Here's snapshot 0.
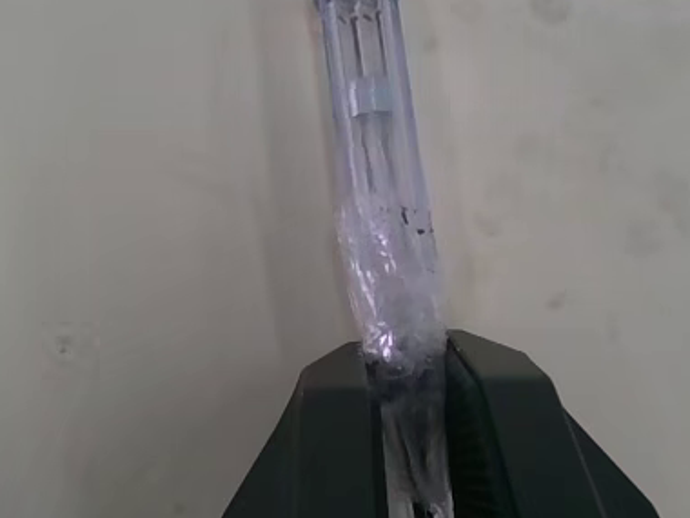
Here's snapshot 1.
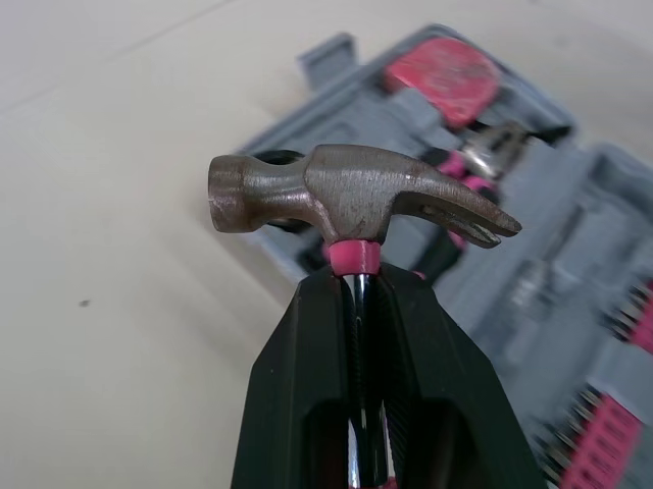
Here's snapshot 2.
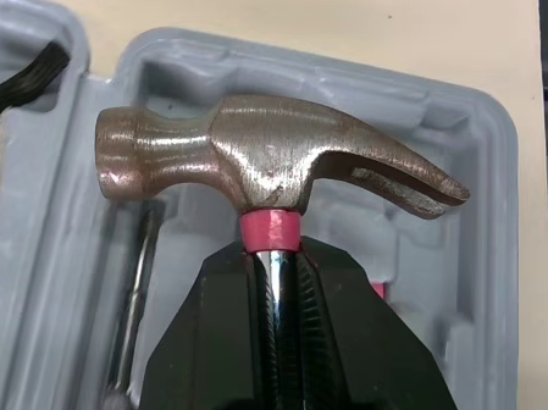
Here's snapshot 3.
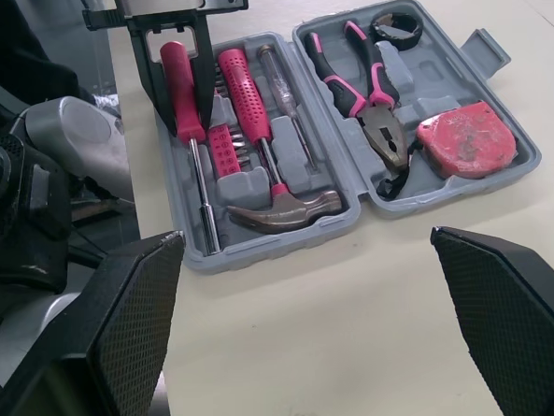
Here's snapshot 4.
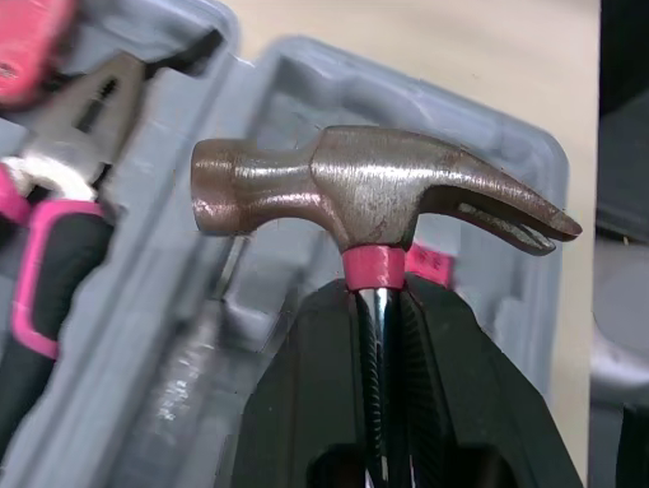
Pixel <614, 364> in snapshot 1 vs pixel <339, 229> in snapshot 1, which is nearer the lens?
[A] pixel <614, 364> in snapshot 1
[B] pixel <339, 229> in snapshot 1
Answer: B
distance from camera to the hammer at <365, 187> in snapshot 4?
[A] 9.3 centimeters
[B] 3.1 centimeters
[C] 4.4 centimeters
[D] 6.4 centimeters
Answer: A
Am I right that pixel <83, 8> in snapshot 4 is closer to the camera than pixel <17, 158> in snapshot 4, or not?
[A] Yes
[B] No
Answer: B
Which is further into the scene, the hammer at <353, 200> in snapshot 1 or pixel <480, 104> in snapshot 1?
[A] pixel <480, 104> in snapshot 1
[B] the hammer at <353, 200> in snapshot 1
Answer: A
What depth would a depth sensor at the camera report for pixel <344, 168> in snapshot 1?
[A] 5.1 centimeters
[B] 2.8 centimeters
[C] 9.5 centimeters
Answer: C
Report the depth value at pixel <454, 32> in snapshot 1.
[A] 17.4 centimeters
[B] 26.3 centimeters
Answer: B
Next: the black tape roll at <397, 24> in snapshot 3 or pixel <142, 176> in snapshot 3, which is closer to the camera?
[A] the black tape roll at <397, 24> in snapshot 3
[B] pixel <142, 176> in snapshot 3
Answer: B
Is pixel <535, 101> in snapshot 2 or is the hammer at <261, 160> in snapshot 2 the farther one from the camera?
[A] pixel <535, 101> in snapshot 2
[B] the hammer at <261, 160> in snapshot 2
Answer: A
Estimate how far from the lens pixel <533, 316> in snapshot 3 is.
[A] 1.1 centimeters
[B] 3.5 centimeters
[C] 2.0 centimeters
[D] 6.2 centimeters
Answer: D
